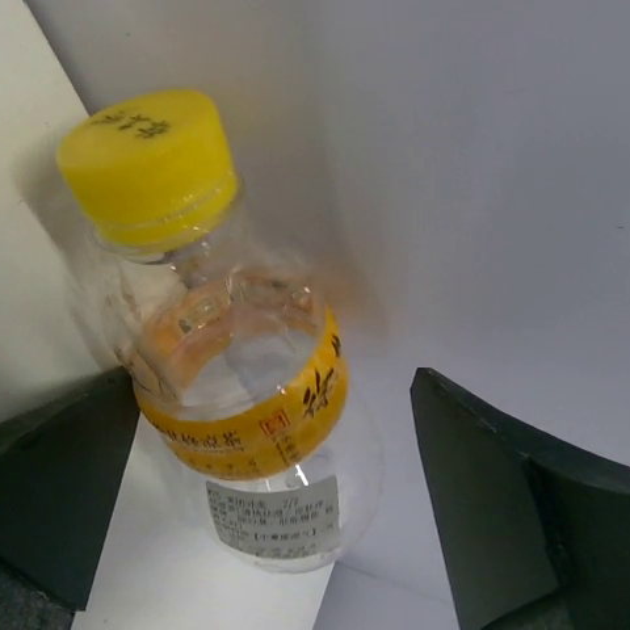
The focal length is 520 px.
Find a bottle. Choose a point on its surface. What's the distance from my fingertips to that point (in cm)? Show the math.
Where the fingertips would meet: pixel (273, 377), depth ≈ 14.9 cm
Bottle: pixel (219, 322), depth ≈ 11.5 cm
Ahead = object depth - fingertip depth = 11.5 - 14.9 = -3.4 cm
Right of the fingertips ≈ -1.1 cm
Down from the fingertips ≈ -1.7 cm
Straight-line distance = √(ahead² + right² + down²) = √((-3.4)² + (-1.1)² + (-1.7)²) = 4.0 cm
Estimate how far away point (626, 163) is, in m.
0.086
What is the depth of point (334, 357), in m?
0.119
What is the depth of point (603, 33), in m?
0.073
